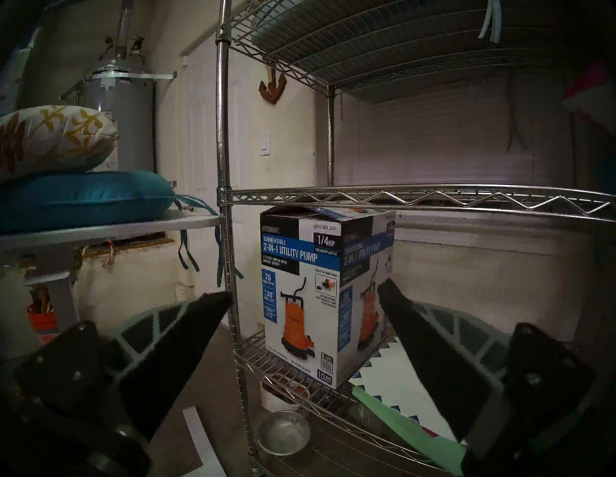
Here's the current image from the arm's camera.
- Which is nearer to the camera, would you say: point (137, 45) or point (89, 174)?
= point (89, 174)
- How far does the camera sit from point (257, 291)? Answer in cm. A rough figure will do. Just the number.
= 134
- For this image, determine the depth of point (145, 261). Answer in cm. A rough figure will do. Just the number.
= 172
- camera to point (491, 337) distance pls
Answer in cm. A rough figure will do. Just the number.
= 6
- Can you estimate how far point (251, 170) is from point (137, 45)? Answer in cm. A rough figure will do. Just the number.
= 205
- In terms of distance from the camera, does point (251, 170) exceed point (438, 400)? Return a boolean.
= True
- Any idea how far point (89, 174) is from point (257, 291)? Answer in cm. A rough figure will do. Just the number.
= 110
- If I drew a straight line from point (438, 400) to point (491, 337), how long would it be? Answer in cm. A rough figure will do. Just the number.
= 3
